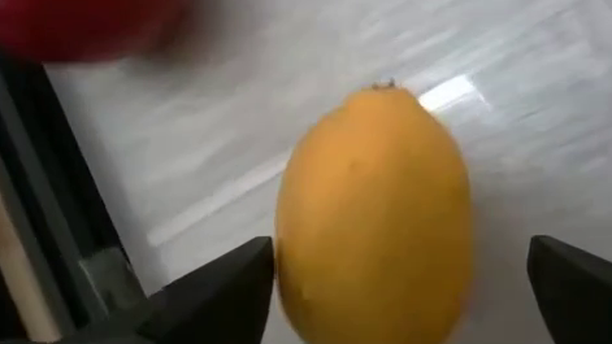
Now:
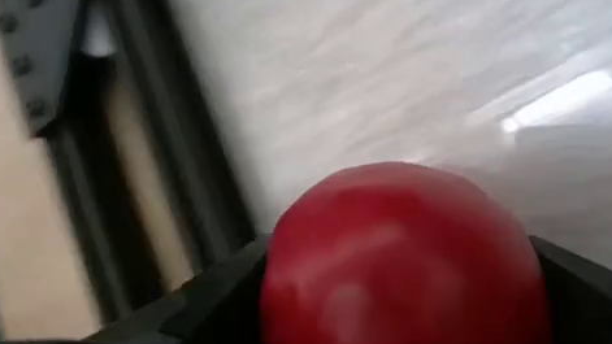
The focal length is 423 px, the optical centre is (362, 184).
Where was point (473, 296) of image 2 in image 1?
out of view
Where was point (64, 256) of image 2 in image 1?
out of view
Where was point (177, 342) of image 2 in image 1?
on the gripper
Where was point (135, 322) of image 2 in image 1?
on the gripper
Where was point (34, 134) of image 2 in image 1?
out of view
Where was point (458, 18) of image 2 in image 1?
out of view
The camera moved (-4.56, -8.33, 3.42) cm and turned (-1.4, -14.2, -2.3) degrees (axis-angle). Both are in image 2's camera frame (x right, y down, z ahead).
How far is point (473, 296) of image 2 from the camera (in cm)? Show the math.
In image 1: out of view, so can't triangulate
Estimated depth ≈ 6.7 cm
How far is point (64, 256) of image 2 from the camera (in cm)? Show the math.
In image 1: out of view, so can't triangulate
Estimated depth ≈ 18.2 cm
